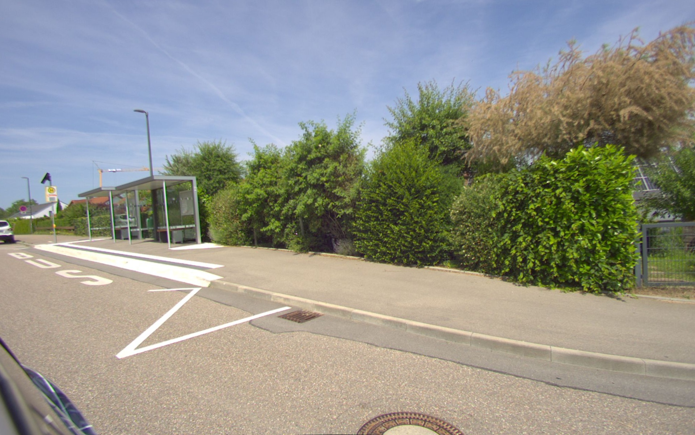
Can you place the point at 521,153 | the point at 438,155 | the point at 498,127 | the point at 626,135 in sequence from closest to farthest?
the point at 626,135, the point at 521,153, the point at 498,127, the point at 438,155

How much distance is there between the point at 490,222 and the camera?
22.7ft

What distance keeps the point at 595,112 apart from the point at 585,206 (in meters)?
1.55

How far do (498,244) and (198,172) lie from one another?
527 inches

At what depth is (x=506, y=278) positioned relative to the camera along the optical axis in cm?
678

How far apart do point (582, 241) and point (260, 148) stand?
9299 mm

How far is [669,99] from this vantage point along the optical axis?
5676 millimetres

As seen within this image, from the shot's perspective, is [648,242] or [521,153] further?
[521,153]

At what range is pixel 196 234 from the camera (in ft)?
46.2

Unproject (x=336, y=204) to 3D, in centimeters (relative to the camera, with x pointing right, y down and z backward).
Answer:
(-15, -28, -939)

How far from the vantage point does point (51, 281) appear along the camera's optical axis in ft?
29.4

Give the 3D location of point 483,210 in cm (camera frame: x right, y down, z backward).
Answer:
(273, -12, -699)

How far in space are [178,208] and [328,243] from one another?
7.91 metres

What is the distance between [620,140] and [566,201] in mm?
1756

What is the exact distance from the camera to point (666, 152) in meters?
6.95

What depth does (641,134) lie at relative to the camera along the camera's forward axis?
5901mm

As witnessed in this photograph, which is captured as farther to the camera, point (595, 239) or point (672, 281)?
point (672, 281)

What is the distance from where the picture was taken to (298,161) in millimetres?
9888

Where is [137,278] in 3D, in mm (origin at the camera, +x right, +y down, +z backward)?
(-4922, 1461, -8685)

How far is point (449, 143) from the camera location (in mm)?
9118

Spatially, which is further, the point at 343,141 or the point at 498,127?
the point at 343,141

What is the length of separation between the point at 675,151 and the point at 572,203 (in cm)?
317

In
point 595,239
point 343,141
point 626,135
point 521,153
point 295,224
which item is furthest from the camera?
point 295,224
